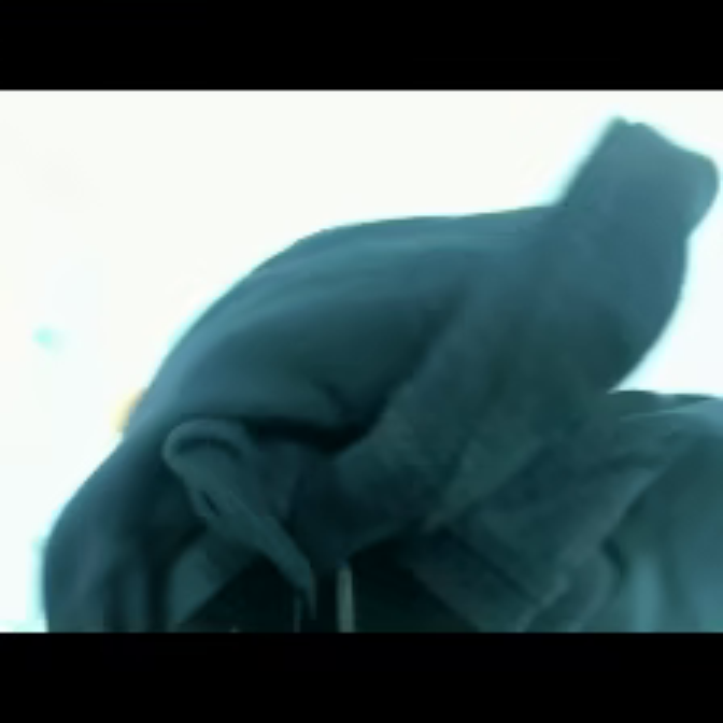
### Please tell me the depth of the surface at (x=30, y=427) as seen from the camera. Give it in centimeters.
~59.1 centimeters

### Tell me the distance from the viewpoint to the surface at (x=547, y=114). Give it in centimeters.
~46.4 centimeters

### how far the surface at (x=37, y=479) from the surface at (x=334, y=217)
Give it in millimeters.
~305 millimeters

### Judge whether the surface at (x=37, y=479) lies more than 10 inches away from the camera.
yes

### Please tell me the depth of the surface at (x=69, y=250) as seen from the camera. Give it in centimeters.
~60.8 centimeters

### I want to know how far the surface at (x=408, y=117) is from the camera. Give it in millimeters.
~514 millimeters

